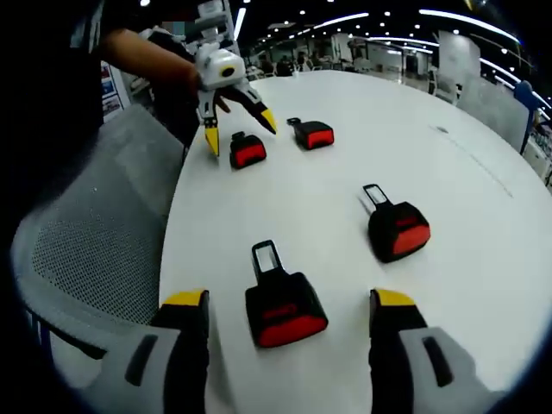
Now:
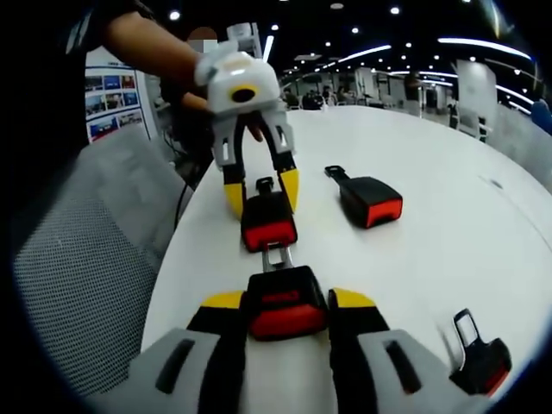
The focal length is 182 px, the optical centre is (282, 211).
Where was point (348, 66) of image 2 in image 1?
[324, 32]
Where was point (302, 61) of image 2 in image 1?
[275, 29]
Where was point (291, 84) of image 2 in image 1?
[265, 52]
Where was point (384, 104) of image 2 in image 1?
[360, 68]
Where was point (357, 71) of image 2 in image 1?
[333, 36]
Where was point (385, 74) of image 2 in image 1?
[363, 39]
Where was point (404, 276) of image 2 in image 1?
[333, 171]
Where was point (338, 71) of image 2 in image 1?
[313, 37]
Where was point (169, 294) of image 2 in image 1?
[184, 204]
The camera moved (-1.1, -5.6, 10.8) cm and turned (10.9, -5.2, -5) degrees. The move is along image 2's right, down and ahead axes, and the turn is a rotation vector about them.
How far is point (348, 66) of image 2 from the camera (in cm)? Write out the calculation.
Same point in image 1: (324, 32)
Lens distortion: too large to triangulate
Depth by eye ≈ 419.1 cm
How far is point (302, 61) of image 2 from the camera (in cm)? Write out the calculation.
Same point in image 1: (275, 29)
Lens distortion: too large to triangulate
Depth by eye ≈ 449.0 cm
